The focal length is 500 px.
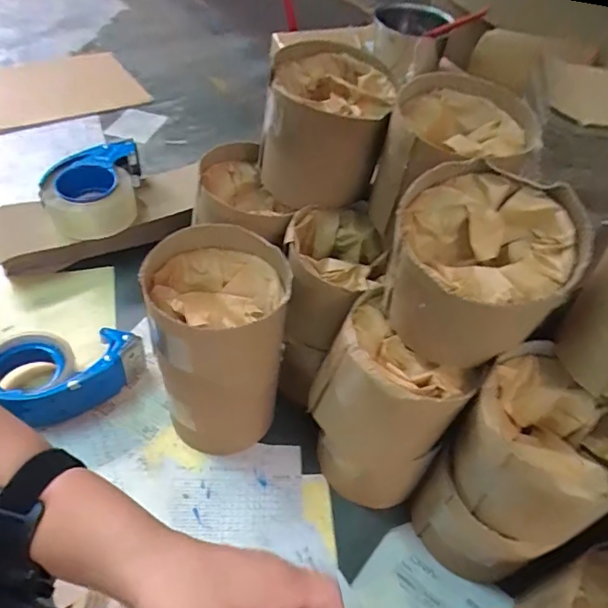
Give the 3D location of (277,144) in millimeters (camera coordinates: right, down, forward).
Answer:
(-25, -151, 471)

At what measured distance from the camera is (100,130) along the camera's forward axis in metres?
0.941

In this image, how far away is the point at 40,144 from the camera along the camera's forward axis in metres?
0.872

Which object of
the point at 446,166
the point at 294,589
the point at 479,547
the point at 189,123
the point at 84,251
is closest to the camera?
the point at 294,589

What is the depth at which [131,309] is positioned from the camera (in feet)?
2.148

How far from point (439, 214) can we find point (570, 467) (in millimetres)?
195

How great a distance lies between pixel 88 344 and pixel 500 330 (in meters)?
0.456

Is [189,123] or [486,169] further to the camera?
[189,123]

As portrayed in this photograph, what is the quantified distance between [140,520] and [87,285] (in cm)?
46.4

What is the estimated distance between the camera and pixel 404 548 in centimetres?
48.0

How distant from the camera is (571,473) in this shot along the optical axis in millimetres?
335

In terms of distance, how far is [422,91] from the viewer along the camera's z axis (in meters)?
0.433

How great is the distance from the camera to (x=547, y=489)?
0.328 metres

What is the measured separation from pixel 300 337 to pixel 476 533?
0.234m

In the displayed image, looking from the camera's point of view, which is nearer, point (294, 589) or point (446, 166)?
point (294, 589)

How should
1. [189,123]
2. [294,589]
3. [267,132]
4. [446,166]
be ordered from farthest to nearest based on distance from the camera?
1. [189,123]
2. [267,132]
3. [446,166]
4. [294,589]

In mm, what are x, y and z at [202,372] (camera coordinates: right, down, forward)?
(-86, 57, 420)

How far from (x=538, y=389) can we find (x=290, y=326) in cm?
23.2

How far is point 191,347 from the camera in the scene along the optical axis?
1.284 ft

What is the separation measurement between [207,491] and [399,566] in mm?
201

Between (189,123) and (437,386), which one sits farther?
(189,123)

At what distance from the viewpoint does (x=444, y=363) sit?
39.5 cm

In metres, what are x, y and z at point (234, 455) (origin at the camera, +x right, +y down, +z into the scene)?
(-0.074, 0.162, 0.535)
